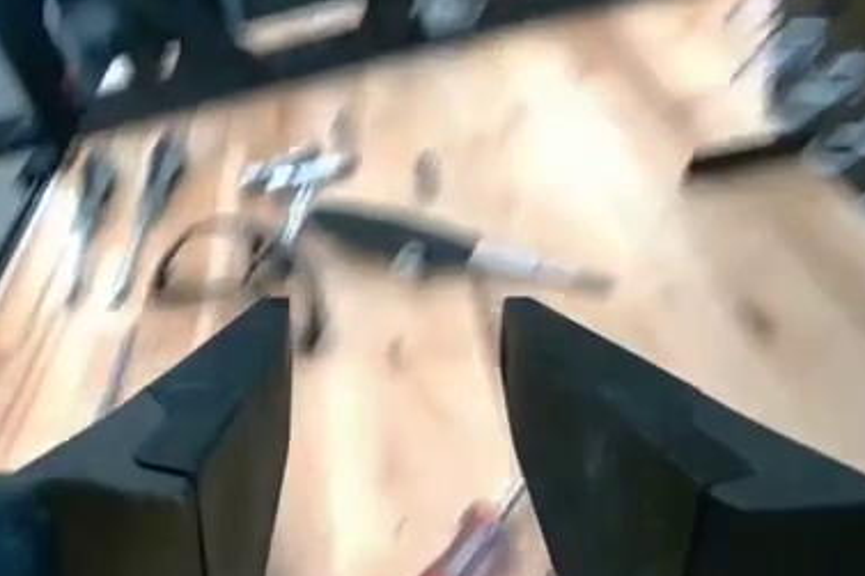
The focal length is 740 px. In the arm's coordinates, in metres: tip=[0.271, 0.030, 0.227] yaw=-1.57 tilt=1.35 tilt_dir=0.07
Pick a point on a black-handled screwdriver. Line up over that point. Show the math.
Black-handled screwdriver: at (430, 248)
Going straight down, the gripper lands: below the image
Gap right in the image: about -0.012 m
Gap up in the image: about 0.287 m
Image right, in the arm's axes = (cos(yaw), sin(yaw)) = (cos(-1.57), sin(-1.57)) = (0.001, -1.000)
Image up, in the arm's axes = (-sin(yaw), cos(yaw)) = (1.000, 0.001)
Move = gap right * image right + gap up * image up = -0.012 * (0.001, -1.000) + 0.287 * (1.000, 0.001) = (0.287, 0.012) m
Goal = tip + move = (0.271, 0.030) + (0.287, 0.012) = (0.558, 0.042) m
Length of the move = sqrt(0.287^2 + 0.012^2) = 0.287 m
Already lined up (within 0.02 m)? 0.287 >= 0.02, so no
